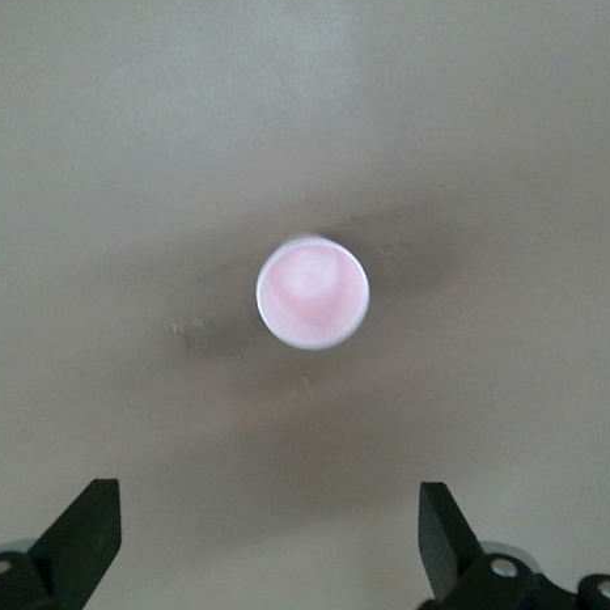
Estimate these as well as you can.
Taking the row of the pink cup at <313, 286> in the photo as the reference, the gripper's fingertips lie below it.
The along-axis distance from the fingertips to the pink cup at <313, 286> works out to 25.9 centimeters.
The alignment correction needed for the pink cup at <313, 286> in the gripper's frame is 1.8 centimeters right and 5.3 centimeters up.
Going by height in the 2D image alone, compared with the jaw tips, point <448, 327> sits higher.
